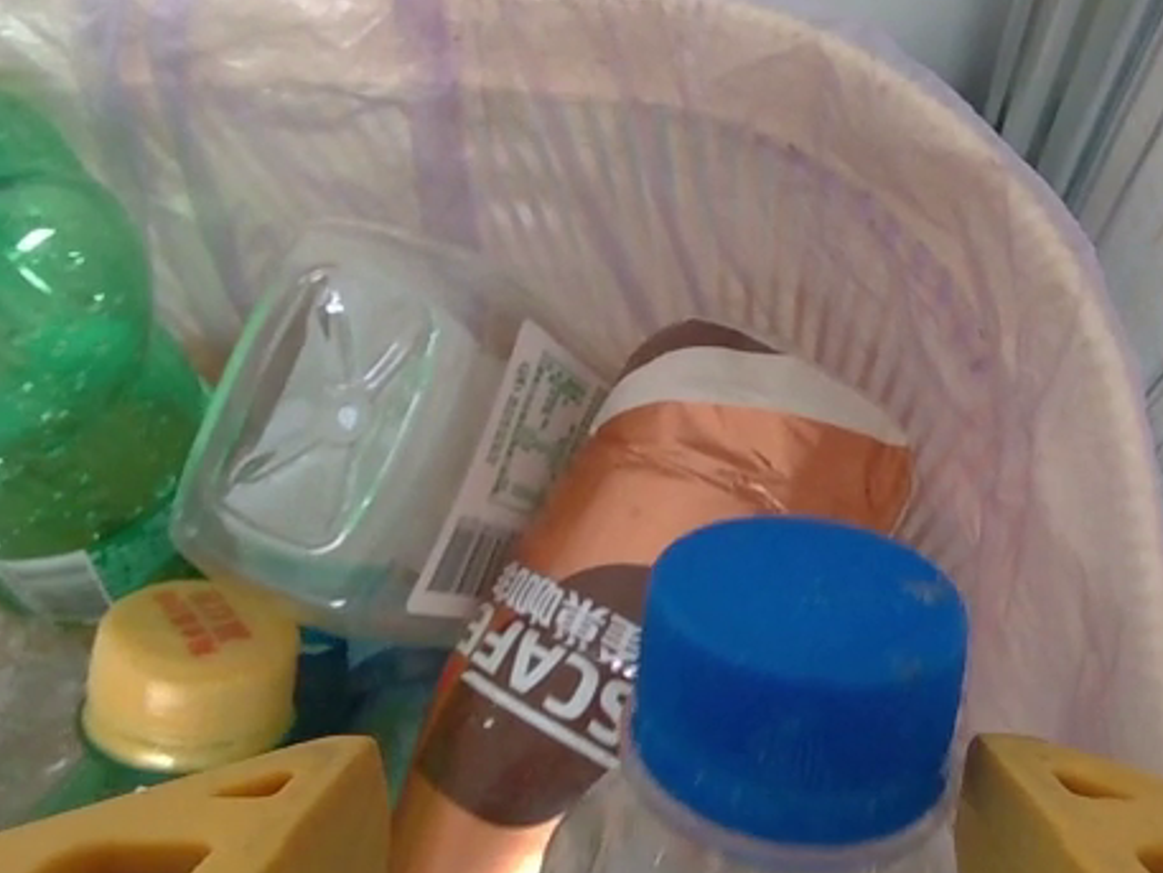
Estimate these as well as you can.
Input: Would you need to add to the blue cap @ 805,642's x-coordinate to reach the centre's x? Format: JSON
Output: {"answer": "no"}
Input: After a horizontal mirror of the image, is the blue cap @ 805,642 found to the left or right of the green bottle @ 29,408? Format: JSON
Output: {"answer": "left"}
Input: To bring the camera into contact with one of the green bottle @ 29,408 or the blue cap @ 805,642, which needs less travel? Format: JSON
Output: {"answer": "the blue cap"}
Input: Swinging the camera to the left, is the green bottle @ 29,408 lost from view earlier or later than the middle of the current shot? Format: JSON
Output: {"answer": "later"}
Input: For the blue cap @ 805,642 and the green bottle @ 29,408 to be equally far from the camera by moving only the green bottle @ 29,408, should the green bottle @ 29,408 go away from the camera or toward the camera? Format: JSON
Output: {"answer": "toward the camera"}
